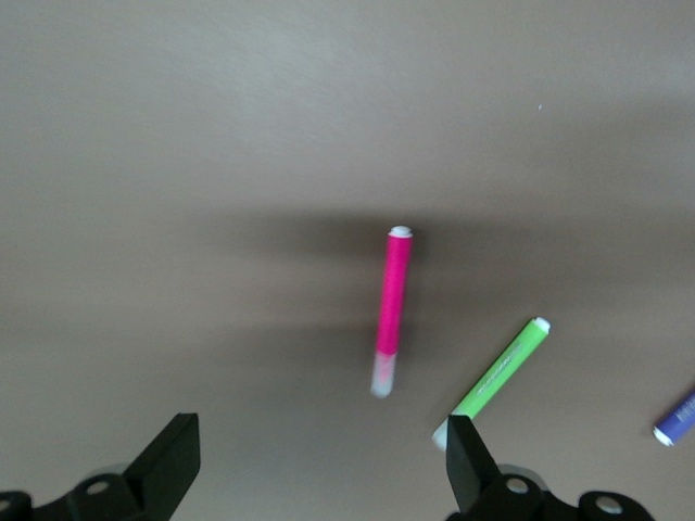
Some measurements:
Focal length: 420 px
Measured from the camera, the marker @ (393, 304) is 0.305m away.
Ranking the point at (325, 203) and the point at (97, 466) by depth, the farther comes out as the point at (97, 466).
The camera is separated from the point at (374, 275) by 0.309m.
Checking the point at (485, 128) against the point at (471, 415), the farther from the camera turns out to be the point at (471, 415).
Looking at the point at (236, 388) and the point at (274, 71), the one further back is the point at (236, 388).
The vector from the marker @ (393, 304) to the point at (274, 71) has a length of 0.176m.
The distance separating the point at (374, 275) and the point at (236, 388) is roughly 0.143m.
